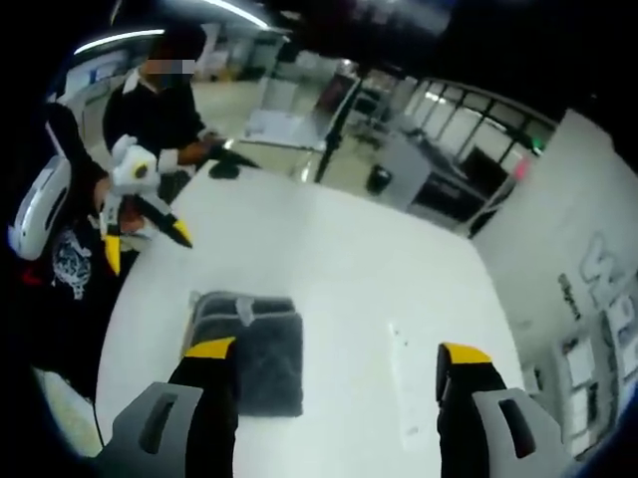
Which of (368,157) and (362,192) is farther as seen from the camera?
(368,157)

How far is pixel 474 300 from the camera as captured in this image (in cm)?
60.8

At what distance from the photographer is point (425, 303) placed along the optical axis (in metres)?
0.516

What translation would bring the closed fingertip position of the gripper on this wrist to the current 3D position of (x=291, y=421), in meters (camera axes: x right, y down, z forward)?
(-0.074, 0.216, 0.119)

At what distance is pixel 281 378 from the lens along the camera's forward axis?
9.57 inches

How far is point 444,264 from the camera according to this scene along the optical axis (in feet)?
2.198

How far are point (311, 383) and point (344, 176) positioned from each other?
2375 millimetres

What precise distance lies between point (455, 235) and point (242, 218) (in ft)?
2.871

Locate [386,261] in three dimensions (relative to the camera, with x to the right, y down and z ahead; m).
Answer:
(0.149, 0.033, 0.565)

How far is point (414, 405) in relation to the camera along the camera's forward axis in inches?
12.54

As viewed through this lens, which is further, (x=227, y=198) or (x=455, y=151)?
(x=455, y=151)

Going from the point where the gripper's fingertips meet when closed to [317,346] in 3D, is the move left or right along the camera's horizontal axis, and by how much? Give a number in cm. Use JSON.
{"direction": "left", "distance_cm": 3.7}

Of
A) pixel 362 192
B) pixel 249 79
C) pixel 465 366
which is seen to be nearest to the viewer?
pixel 465 366

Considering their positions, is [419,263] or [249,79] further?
[249,79]

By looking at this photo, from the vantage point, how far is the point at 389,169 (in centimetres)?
252.8

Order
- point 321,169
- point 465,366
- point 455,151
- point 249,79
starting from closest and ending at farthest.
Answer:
point 465,366 < point 321,169 < point 249,79 < point 455,151

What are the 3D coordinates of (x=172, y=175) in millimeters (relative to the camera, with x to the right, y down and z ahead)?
(-651, -303, 649)

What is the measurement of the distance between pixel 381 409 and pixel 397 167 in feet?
8.367

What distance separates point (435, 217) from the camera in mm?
2280

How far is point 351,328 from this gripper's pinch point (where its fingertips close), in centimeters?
29.2

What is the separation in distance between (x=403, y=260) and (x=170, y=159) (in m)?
0.940

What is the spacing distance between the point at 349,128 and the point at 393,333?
4.321 metres

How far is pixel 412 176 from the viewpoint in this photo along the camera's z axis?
83.06 inches

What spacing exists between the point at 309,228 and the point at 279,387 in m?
0.389

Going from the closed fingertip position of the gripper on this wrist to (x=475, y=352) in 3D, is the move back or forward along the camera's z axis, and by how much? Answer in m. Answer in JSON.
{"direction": "back", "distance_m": 0.054}

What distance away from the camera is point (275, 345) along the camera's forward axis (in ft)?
0.874

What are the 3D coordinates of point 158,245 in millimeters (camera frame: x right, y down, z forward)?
(-371, -9, 340)
